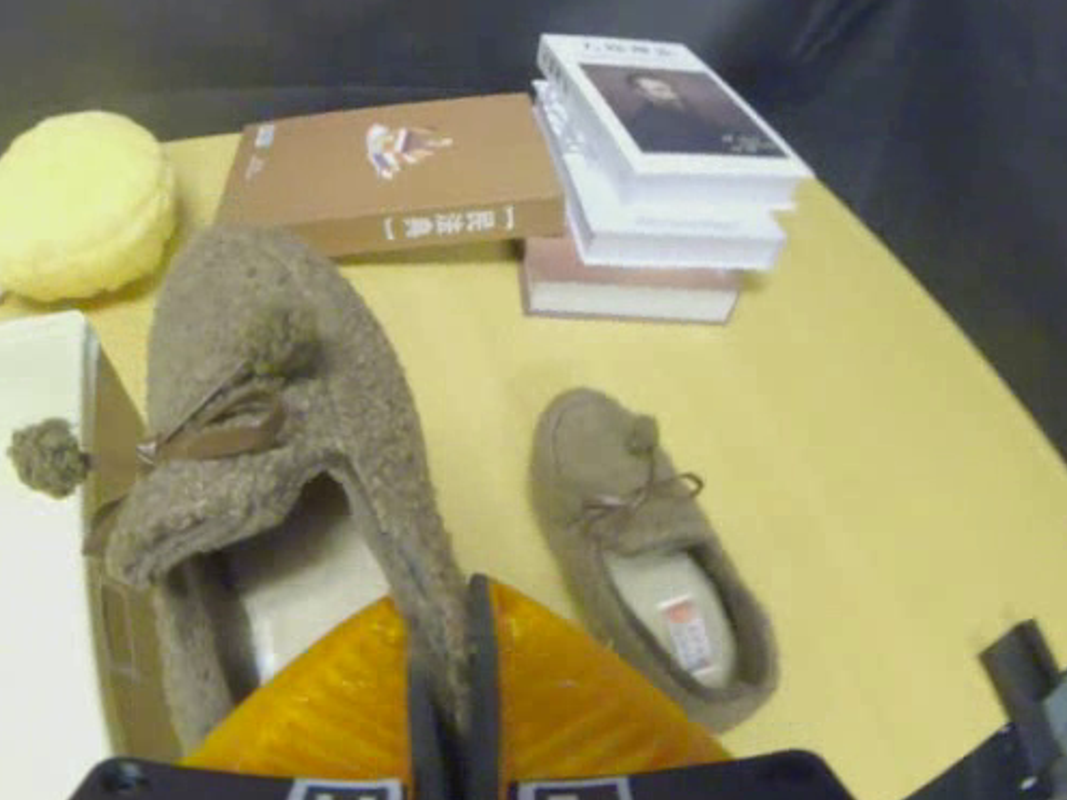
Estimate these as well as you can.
Query: How far off is the yellow round plush from whoever took this picture? Reply in plain English.
Result: It's 17.3 in away.
Query: Give me the longest visible dimension of the brown book at (412, 175). Reply in plain English.
Result: Probably 10.6 in.
